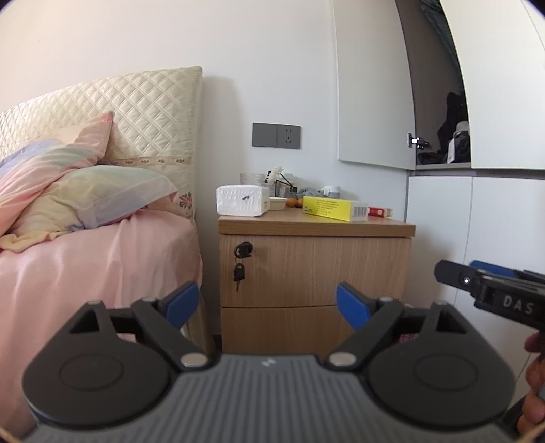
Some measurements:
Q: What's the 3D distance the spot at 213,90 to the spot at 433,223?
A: 928 mm
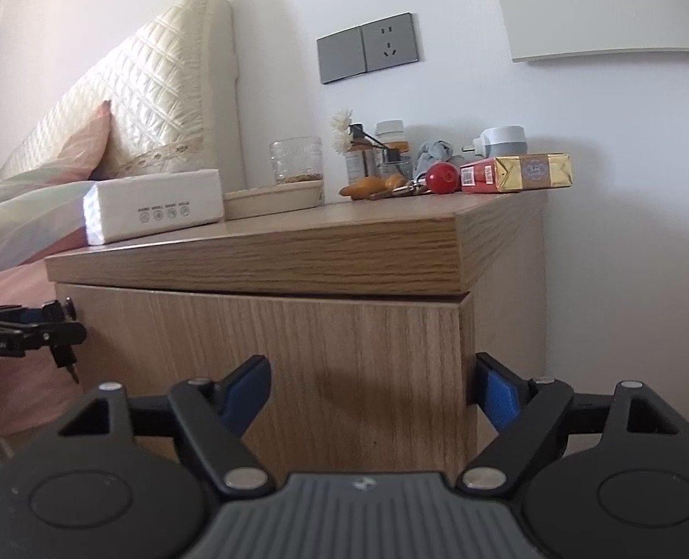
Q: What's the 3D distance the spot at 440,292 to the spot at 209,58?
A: 741 mm
